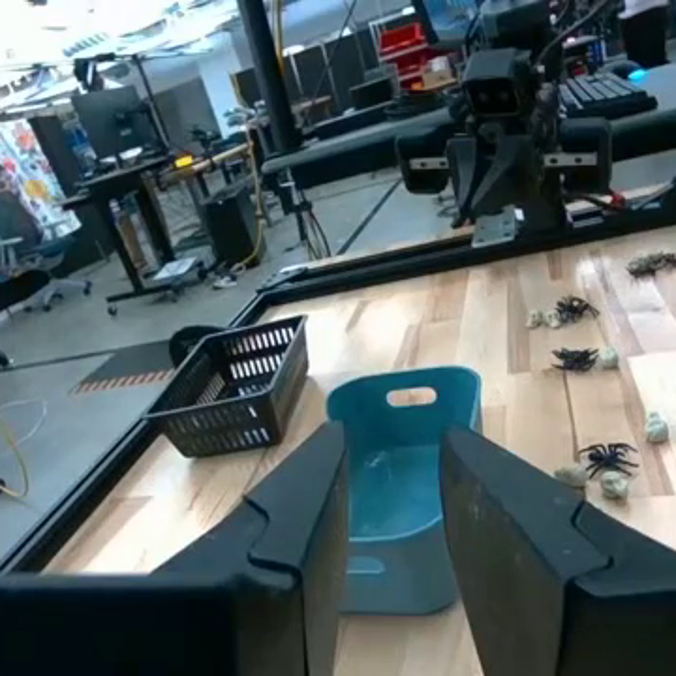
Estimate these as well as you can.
How far must the end effector travel sideways and vertically to aim directly at the black spider at column 607, row 453?
(A) 5.7 in to the left and 4.9 in up
(B) 5.7 in to the left and 4.9 in down
(C) 5.7 in to the right and 4.9 in up
(D) 5.7 in to the right and 4.9 in down

(D) 5.7 in to the right and 4.9 in down

How far in front of the end effector tip, along its axis, is the black spider at column 607, row 453?
(A) 8.4 in
(B) 4.7 in

(A) 8.4 in

distance left right from fingers to the black basket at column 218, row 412?
(A) 4.1 in to the right
(B) 4.1 in to the left

(B) 4.1 in to the left

What's the depth to the black basket?
(A) 11.3 in
(B) 29.2 in
(C) 46.9 in
(D) 18.2 in

(D) 18.2 in

